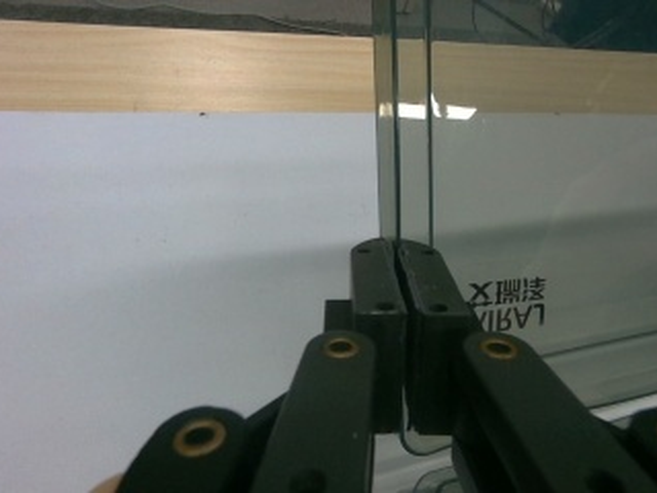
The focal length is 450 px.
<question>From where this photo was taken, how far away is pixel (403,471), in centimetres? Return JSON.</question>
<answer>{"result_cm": 12.6}</answer>
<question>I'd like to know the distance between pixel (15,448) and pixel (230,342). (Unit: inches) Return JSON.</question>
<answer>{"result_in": 2.6}</answer>
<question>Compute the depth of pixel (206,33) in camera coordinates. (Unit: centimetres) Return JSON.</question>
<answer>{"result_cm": 28.2}</answer>
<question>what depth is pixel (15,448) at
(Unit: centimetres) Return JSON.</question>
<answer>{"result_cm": 13.3}</answer>
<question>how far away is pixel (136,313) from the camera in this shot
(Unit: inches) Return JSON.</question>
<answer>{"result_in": 6.3}</answer>
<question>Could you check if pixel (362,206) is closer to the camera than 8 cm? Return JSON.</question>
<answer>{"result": false}</answer>
